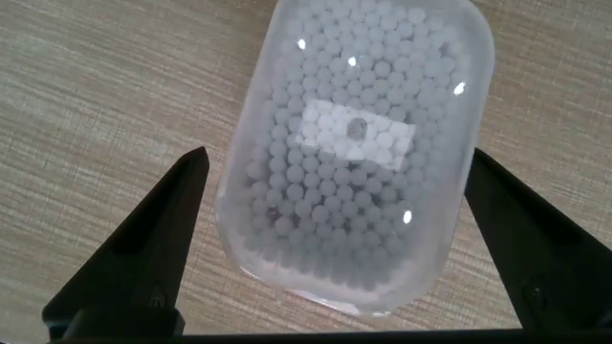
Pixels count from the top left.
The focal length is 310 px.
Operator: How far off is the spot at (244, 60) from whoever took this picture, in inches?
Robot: 7.1 in
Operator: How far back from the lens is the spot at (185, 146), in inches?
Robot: 7.0 in
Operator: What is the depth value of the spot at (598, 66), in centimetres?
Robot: 17.2 cm
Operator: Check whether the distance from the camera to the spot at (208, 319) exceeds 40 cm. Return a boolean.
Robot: false
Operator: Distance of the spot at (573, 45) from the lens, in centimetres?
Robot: 17.6 cm
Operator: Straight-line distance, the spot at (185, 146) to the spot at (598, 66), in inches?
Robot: 9.3 in
